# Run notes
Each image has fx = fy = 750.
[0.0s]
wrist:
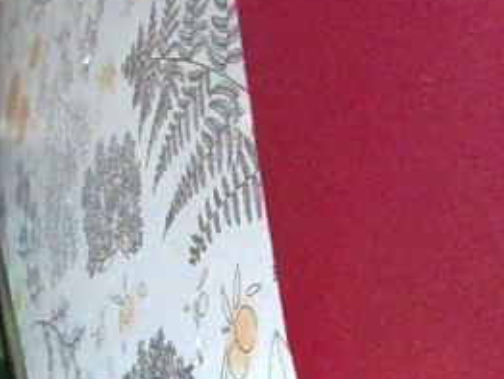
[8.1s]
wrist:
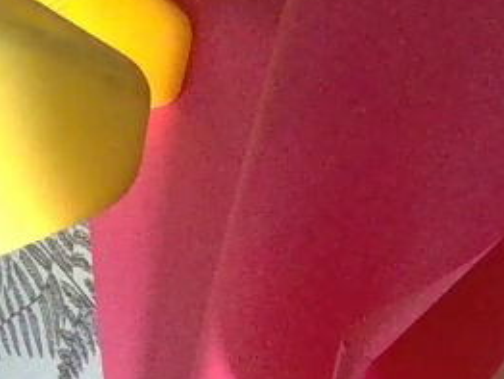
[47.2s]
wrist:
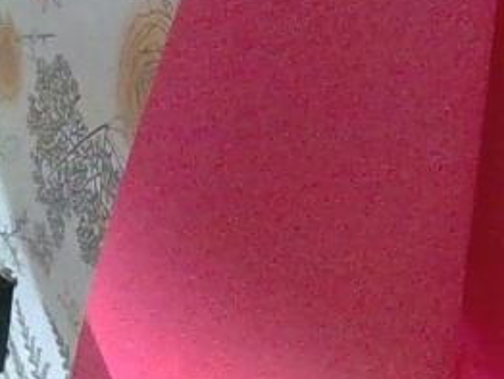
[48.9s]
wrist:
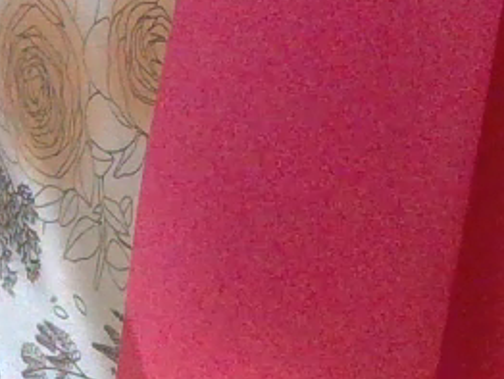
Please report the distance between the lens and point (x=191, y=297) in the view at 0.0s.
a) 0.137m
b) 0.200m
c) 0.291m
b
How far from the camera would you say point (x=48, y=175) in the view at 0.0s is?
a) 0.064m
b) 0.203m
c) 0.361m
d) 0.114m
c
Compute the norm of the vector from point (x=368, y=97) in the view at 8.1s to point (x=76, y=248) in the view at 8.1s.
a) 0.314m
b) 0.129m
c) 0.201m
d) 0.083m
d
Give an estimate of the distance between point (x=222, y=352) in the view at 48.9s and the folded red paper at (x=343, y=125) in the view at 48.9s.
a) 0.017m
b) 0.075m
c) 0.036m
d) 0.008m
c
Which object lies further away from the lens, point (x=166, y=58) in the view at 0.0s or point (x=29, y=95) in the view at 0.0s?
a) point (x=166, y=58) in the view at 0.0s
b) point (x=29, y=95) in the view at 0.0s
b
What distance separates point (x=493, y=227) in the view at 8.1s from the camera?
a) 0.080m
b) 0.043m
a
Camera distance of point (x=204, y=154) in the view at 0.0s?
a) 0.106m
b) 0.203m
b
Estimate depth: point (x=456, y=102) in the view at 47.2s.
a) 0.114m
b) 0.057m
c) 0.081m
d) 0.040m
c
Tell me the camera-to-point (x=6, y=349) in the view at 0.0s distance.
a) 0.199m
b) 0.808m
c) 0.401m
c
